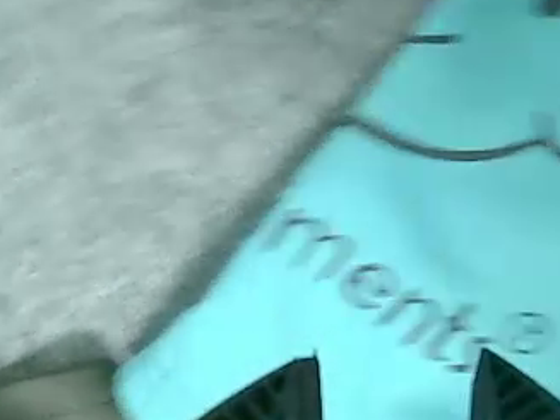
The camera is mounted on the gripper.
Input: what's the real distance pixel <110, 398> to pixel <233, 330>
Output: 3.9 cm
Input: Depth-wise, which is further back, pixel <504, 105> or pixel <110, 398>?
Output: pixel <110, 398>
Input: Along the viewing direction, how far away is pixel <122, 357>?
Output: 22.2 cm
Input: How far are pixel <122, 357> and pixel <512, 256> from each other?
Output: 11.2 cm
